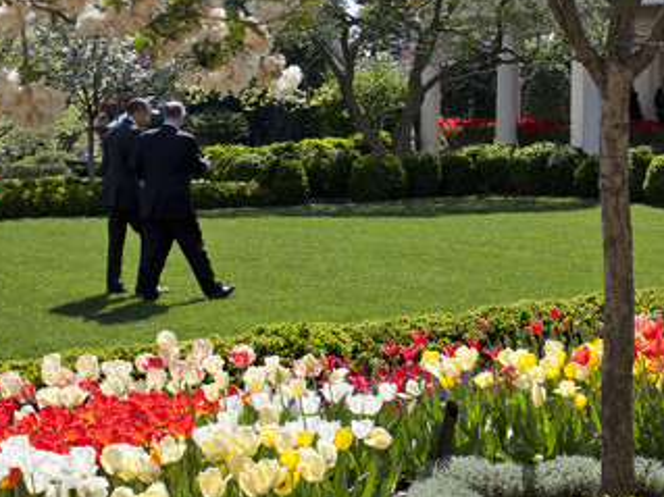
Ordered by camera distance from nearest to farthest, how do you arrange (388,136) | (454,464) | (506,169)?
(454,464), (506,169), (388,136)

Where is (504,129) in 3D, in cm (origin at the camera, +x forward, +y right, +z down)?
(2456, 383, -263)

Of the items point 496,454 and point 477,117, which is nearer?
point 496,454

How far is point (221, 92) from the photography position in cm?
271

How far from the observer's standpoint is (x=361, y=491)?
3948mm

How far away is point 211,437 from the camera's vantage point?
11.0ft

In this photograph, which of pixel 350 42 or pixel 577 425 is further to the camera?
pixel 350 42

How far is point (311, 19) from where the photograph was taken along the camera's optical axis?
2.34 meters

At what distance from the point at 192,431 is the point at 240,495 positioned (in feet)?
1.07

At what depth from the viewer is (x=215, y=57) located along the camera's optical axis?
2.57m

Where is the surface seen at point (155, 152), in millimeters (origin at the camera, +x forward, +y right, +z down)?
(9326, -1428, -784)

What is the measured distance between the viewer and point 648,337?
5190 mm

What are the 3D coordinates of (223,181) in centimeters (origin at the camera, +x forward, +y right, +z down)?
(2016, -189, -119)

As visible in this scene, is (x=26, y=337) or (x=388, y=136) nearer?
(x=26, y=337)

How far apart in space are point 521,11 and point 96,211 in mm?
8790

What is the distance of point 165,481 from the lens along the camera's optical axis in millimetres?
3936

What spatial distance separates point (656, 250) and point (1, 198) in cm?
1058

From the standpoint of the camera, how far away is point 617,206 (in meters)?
3.87

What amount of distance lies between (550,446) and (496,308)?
2590 mm

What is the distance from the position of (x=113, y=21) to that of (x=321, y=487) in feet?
6.27

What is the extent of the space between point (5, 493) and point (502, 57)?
68.5 ft

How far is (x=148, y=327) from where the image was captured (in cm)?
842

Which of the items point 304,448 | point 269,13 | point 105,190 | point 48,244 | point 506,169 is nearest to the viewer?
point 269,13
